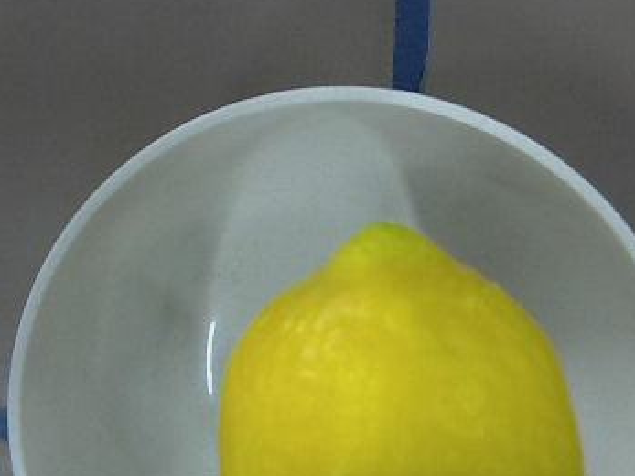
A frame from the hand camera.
The point at 591,409 has a depth from the camera of 0.228 m.
From the viewpoint of this photo, the point at 189,447 is 0.244 m away.
The point at 118,165 and the point at 548,52 are 0.131 m apart.
The actual distance between the point at 612,41 and the point at 484,74 is close to 0.037 m.
Of the two, the point at 233,431 and the point at 118,165, the one nearest the camera is the point at 233,431.
The real-world distance between the point at 591,409 and the point at 189,447 is approximately 0.112 m.
The depth of the point at 548,52 is 0.241 m.
